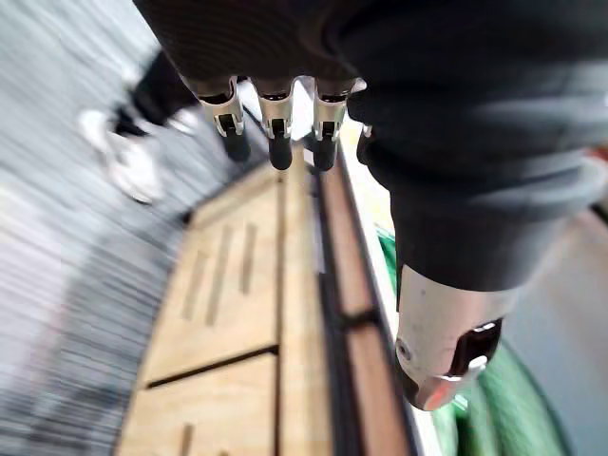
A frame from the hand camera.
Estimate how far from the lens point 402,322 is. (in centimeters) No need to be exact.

Depth: 9 centimeters.

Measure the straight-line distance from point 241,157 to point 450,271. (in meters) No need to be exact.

Estimated: 0.14 meters.

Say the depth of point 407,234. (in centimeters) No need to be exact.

I'd say 7 centimeters.

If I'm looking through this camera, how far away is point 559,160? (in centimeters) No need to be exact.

Maybe 5 centimeters.

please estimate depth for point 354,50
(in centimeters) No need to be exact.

The camera is 5 centimeters from point 354,50.

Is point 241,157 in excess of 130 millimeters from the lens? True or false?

True.

